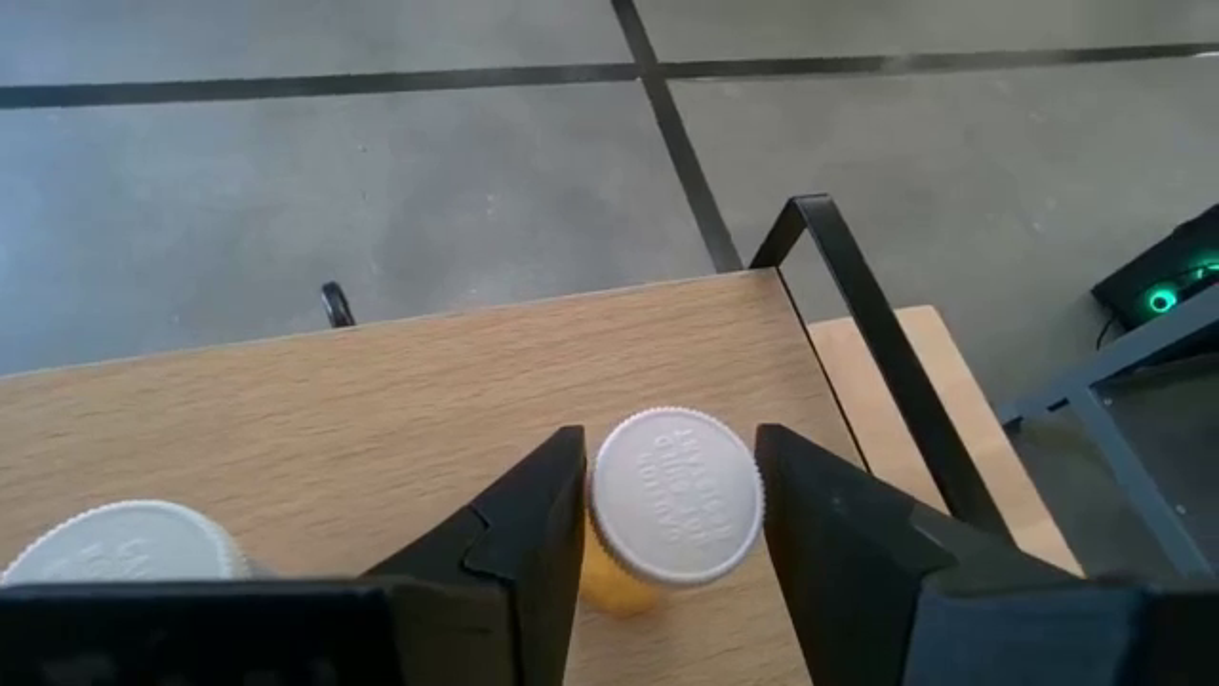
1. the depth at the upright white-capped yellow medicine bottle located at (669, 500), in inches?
3.6 inches
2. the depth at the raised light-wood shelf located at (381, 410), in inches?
5.9 inches
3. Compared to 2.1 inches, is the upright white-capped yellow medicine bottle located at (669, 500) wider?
No
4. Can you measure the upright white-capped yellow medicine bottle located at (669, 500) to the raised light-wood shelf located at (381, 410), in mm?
90 millimeters
